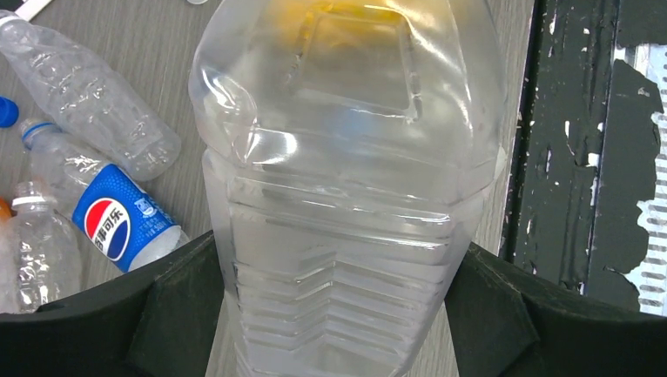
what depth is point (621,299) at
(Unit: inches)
11.8 inches
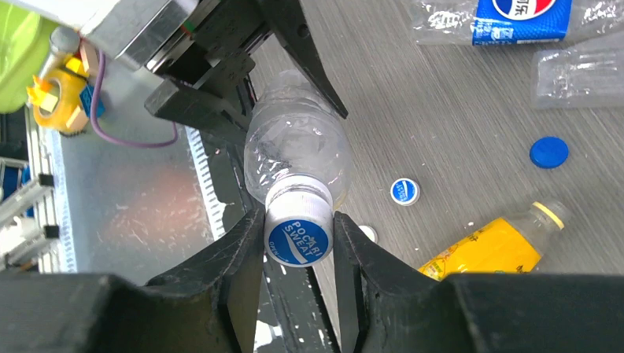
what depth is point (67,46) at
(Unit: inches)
26.1 inches
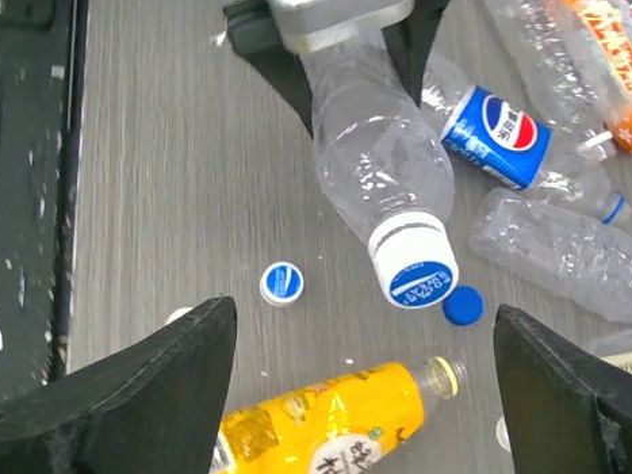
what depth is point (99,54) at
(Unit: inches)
18.3 inches
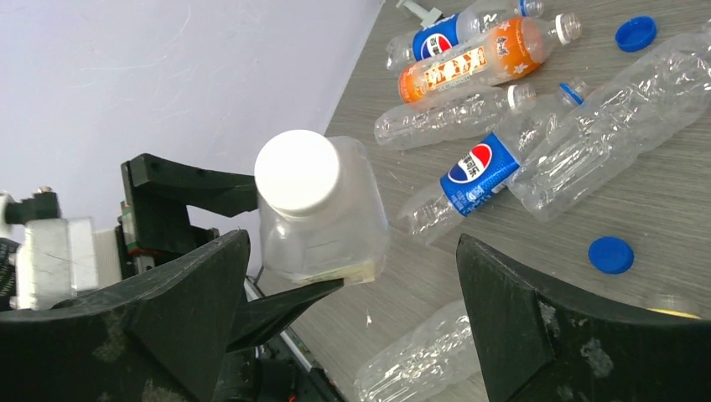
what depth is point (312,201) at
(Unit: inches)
6.2 inches
